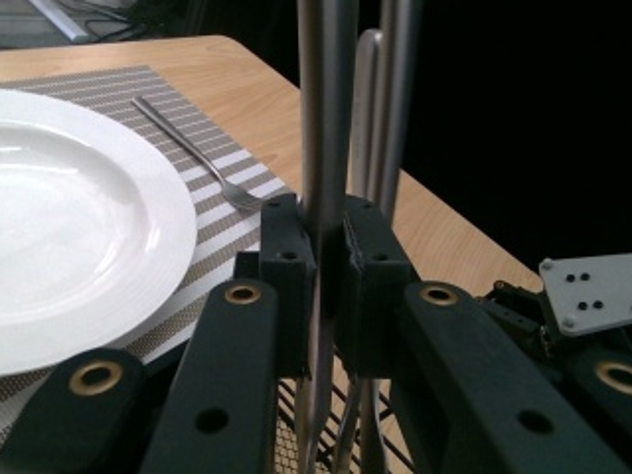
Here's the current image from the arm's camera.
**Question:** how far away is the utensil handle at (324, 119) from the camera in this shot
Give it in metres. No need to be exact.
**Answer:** ~0.08 m

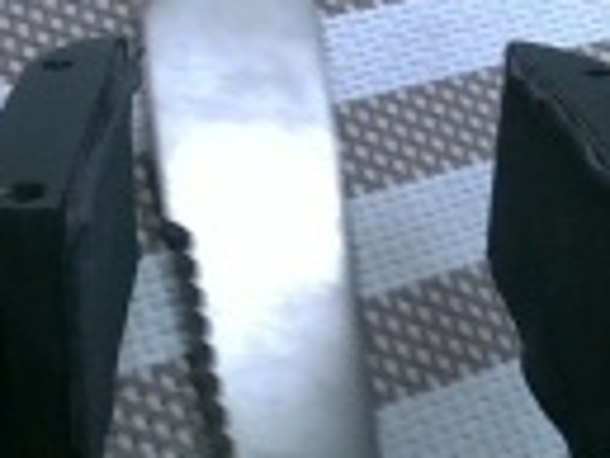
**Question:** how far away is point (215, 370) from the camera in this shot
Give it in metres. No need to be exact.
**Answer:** ~0.10 m

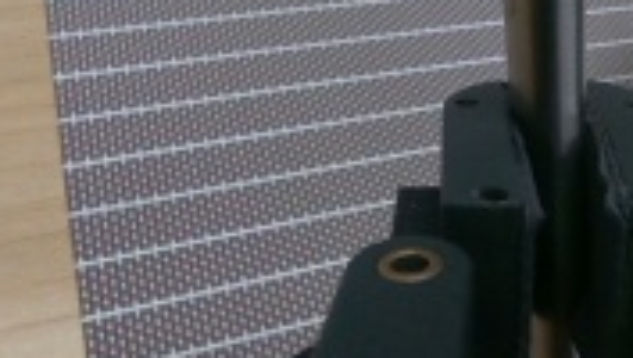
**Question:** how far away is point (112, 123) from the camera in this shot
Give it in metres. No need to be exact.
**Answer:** ~0.21 m

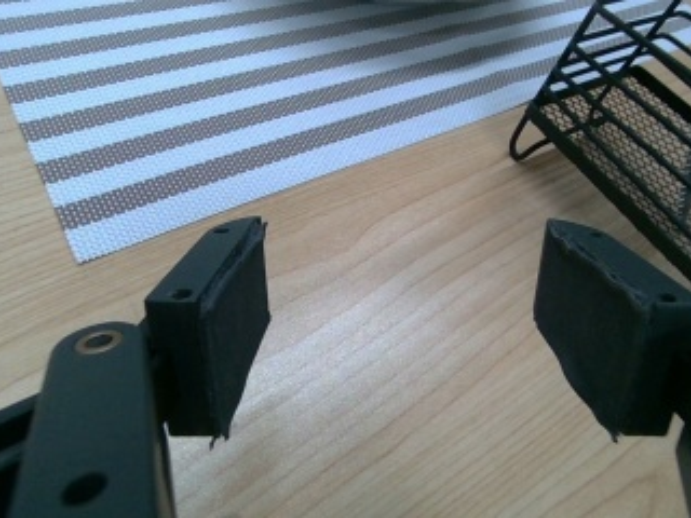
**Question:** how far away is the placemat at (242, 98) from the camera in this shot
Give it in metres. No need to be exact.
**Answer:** ~0.21 m

